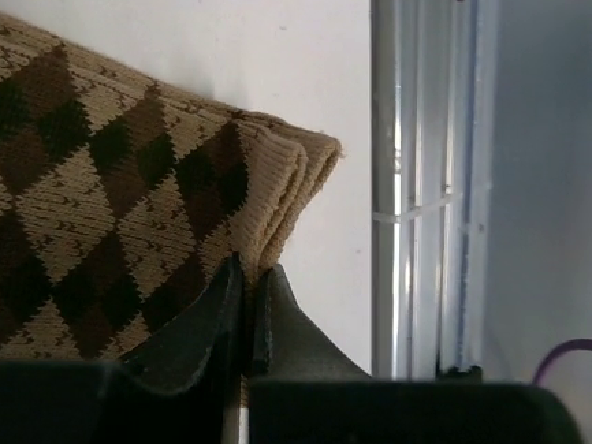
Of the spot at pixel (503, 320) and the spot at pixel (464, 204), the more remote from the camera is the spot at pixel (503, 320).
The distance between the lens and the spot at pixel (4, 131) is 119 mm.
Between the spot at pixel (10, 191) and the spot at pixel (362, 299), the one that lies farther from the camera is the spot at pixel (362, 299).
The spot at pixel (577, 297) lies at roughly 478 mm from the camera.
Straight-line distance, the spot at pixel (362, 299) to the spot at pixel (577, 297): 319 mm.
